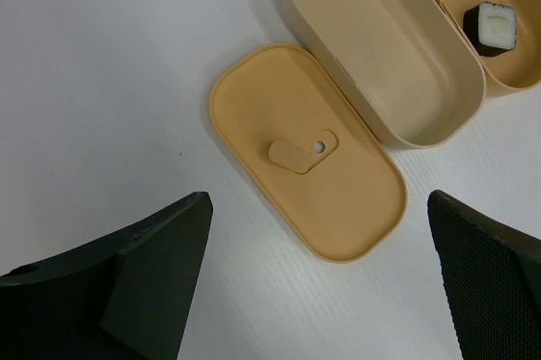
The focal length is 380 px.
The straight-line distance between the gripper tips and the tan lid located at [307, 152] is 16.2cm.
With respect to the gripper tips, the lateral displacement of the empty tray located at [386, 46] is 6.2cm to the right.
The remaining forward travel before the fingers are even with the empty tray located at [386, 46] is 20.7cm.
